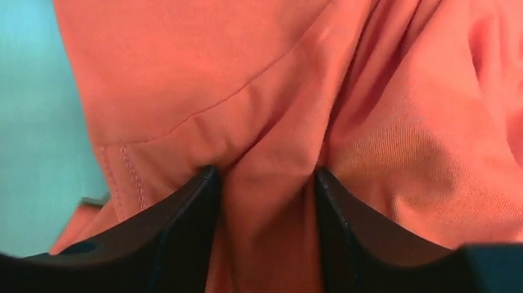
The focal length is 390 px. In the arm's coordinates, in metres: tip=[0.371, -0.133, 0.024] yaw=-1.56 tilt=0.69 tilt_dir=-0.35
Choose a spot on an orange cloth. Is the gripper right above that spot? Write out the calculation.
Orange cloth: at (391, 35)
Spot straight below the gripper: (263, 175)
Offset right in the image ≈ 0.047 m
Offset up in the image ≈ 0.053 m
Image right, in the arm's axes = (cos(yaw), sin(yaw)) = (cos(-1.56), sin(-1.56)) = (0.011, -1.000)
Image up, in the arm's axes = (-sin(yaw), cos(yaw)) = (1.000, 0.011)
Move = offset right × image right + offset up × image up = 0.047 × (0.011, -1.000) + 0.053 × (1.000, 0.011) = (0.054, -0.046) m
New position = tip + move = (0.371, -0.133) + (0.054, -0.046) = (0.425, -0.179) m
Length of the move = √(0.054² + (-0.046)²) = 0.071 m
Lined up (within 0.02 m)? 0.071 ≥ 0.02, so no
